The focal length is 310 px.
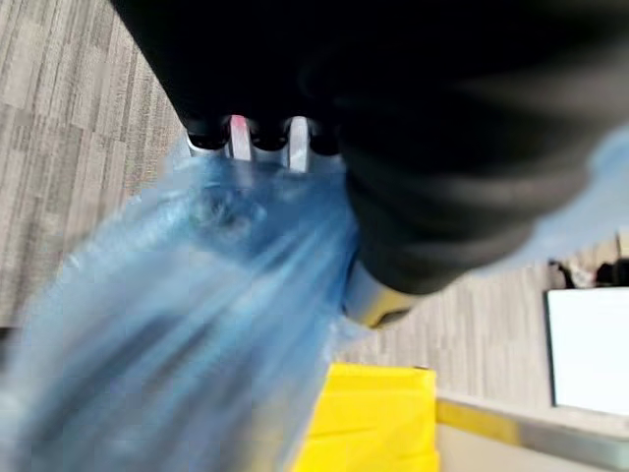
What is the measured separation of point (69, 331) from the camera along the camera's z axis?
0.10 metres

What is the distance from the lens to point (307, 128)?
0.10 meters

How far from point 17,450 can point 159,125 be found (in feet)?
2.54

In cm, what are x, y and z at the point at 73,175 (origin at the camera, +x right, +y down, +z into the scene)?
(-48.8, -15.4, 60.5)

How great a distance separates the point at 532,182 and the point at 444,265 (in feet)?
0.08

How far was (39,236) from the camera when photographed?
0.56 m

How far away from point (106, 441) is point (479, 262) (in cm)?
11.3

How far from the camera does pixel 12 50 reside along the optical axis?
0.57 m

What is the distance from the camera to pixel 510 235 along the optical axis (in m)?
0.06

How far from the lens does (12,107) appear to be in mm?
562

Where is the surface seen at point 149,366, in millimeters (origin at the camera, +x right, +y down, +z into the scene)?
(-52, 34, 93)

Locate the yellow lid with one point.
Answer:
(371, 417)

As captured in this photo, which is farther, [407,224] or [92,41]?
[92,41]

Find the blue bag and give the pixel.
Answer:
(187, 324)

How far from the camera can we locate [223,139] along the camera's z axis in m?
0.11

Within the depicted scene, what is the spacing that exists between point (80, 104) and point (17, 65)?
11.6cm

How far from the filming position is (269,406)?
10.3 cm

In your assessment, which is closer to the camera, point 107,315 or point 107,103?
point 107,315
